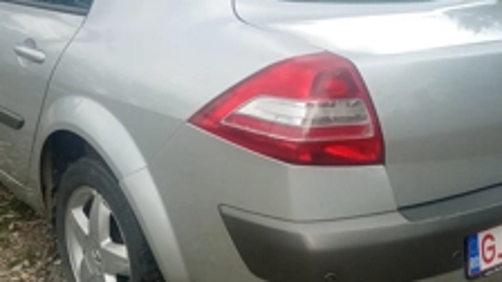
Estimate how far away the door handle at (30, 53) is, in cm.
230.6
